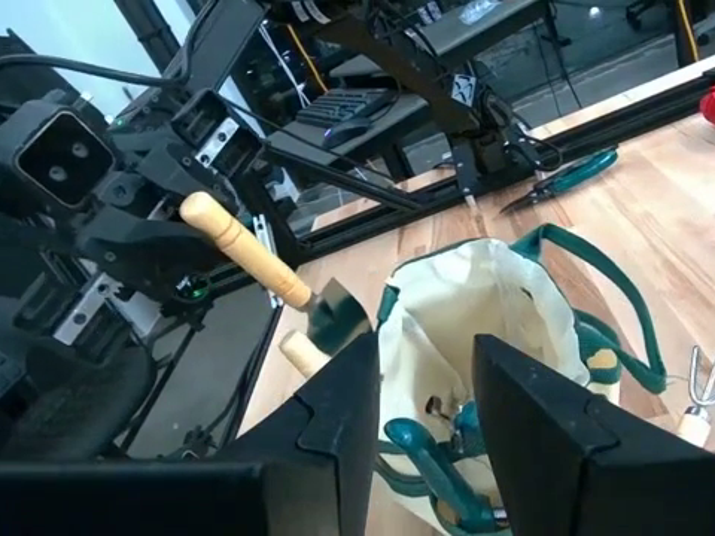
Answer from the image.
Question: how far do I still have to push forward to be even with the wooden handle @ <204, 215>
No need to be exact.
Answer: 13cm

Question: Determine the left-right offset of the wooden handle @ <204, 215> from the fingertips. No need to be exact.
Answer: Left: 10cm

